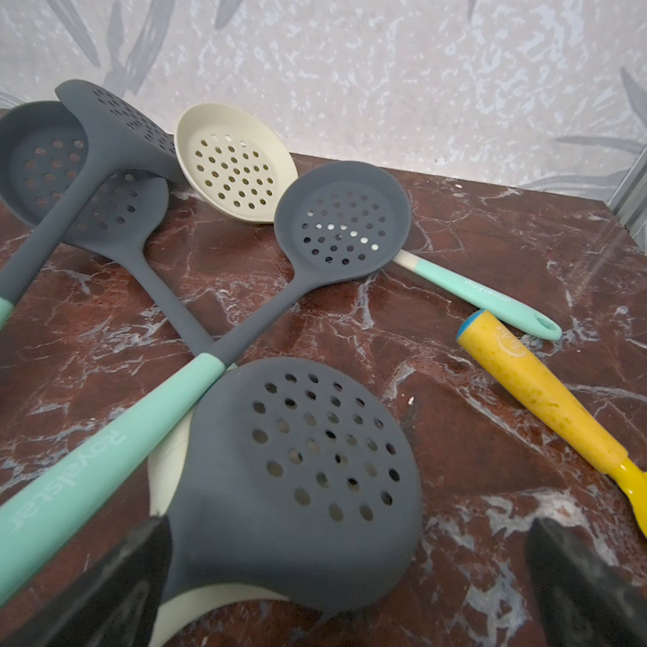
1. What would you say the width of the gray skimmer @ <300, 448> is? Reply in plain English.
The real width of the gray skimmer @ <300, 448> is roughly 0.093 meters.
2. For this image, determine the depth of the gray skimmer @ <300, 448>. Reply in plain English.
From where the picture was taken, the gray skimmer @ <300, 448> is about 0.135 meters away.
